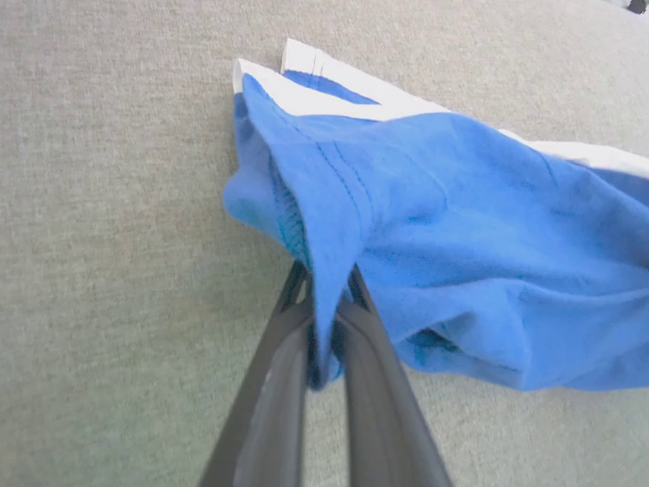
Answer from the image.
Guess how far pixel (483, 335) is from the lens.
5.9 in.
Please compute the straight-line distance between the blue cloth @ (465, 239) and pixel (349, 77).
4.3 in.
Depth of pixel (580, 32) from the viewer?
13.1 in.
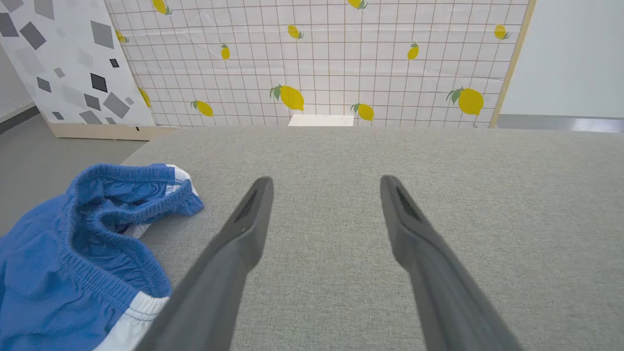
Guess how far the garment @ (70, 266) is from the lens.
7.6 in.
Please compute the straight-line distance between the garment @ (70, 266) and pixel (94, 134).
51.5 in.
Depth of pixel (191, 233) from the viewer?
11.1 in.
